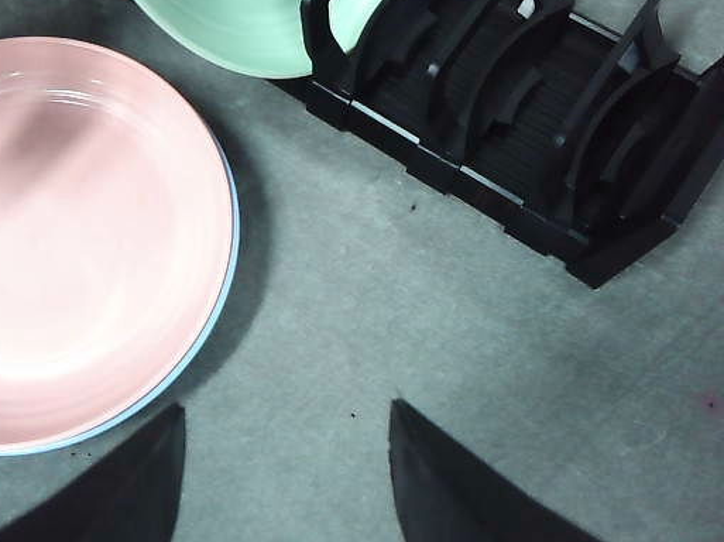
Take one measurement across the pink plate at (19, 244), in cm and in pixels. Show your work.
Actual size ≈ 19.9 cm
Edges: (30, 37), (30, 452)
Size in the image = 452 - 37 = 415 px
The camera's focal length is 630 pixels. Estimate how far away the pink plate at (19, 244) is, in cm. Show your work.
Depth = focal length · actual size / size in the image = 630 · 19.9 / 415 = 30.2 cm
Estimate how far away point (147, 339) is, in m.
0.304
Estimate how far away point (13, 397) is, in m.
0.297
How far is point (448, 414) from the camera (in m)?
0.291
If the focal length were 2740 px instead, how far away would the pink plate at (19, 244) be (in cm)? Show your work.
Depth = focal length · actual size / size in the image = 2740 · 19.9 / 415 = 131.4 cm
